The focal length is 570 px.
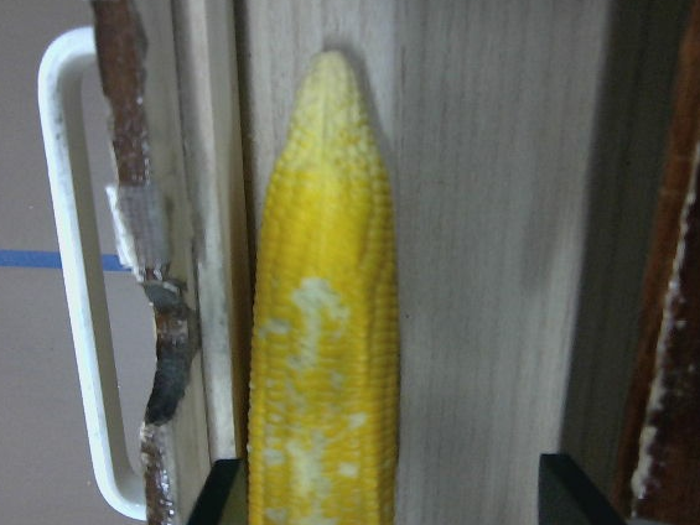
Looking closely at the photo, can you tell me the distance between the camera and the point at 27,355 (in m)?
0.355

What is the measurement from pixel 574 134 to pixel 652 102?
0.073 feet

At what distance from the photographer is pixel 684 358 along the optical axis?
0.133m

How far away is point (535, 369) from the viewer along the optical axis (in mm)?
191

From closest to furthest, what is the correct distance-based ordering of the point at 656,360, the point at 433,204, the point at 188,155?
the point at 656,360 < the point at 188,155 < the point at 433,204

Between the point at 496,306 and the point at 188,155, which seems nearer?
the point at 188,155

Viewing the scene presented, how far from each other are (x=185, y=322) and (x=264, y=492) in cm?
6.2

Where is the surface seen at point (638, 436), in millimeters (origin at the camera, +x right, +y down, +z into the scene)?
(70, 42, 139)

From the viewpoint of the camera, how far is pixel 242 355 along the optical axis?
18.1 centimetres

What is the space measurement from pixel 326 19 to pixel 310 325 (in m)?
0.087

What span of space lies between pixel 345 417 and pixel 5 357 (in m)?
0.280

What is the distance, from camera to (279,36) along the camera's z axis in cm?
16.3

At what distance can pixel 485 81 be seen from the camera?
0.546ft

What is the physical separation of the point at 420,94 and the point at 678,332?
0.092 metres

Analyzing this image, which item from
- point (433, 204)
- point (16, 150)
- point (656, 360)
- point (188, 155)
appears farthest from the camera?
point (16, 150)

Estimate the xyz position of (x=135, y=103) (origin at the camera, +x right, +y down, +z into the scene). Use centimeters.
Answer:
(-5.0, -3.7, 13.5)

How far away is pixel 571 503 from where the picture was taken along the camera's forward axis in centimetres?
12.5

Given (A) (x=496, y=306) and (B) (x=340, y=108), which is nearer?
(B) (x=340, y=108)

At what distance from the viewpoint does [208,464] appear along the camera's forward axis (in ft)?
0.606

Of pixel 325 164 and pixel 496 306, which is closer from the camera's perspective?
pixel 325 164

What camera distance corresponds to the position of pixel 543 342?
189 millimetres

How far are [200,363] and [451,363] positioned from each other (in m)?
0.081

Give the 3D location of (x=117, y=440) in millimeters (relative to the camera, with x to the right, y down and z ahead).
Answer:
(-87, 67, 214)
